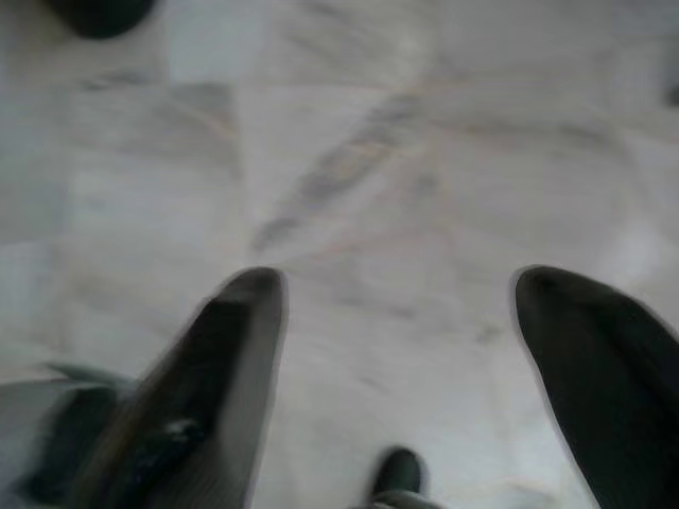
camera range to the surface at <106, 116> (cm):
84.9
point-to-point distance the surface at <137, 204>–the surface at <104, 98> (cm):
23.6
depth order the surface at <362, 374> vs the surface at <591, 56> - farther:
surface at <591, 56>
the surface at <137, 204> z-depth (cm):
81.2
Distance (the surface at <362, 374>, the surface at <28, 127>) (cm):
80.1
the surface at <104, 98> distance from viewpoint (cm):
85.8
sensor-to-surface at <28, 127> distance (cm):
85.7
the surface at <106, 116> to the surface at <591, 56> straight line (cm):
96.2
